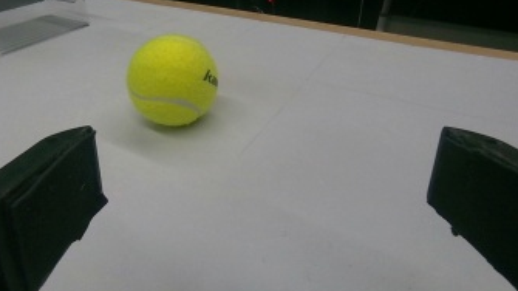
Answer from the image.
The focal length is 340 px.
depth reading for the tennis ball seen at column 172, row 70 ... 21.7 cm
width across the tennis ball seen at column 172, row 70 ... 6.1 cm
